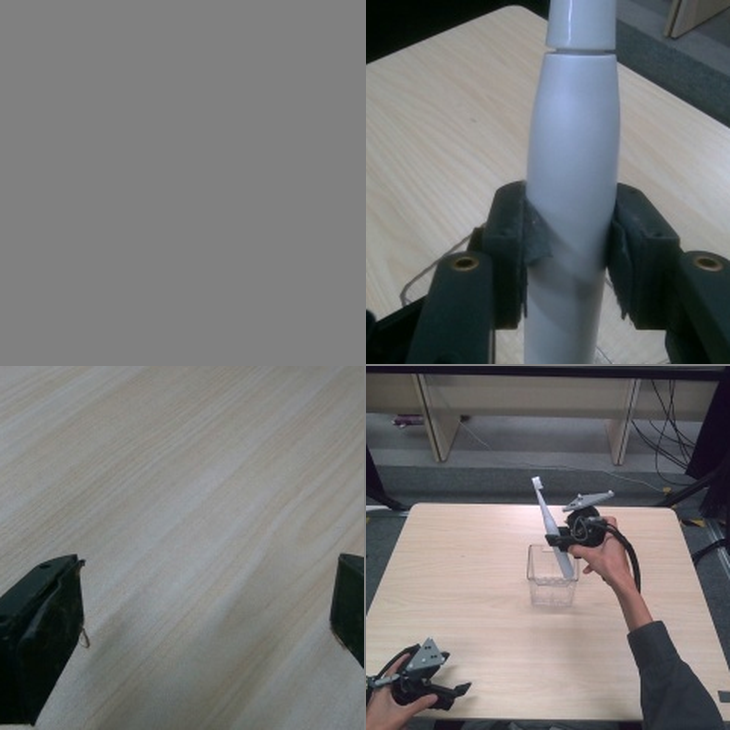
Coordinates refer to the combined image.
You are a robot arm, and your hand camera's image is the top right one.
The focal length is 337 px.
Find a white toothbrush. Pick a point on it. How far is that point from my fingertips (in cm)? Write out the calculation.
Where the fingertips would meet: pixel (560, 211), depth: about 11.2 cm
White toothbrush: pixel (572, 178), depth: about 8.5 cm
Ahead = object depth - fingertip depth = 8.5 - 11.2 = -2.7 cm
Right of the fingertips: about 0.1 cm
Down from the fingertips: about -1.0 cm
Distance = sqrt(ahead^2 + right^2 + down^2) = sqrt((-2.7)^2 + 0.1^2 + (-1.0)^2) = 2.9 cm
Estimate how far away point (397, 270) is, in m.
0.281
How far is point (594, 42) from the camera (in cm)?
8.2
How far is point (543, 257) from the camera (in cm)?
9.3
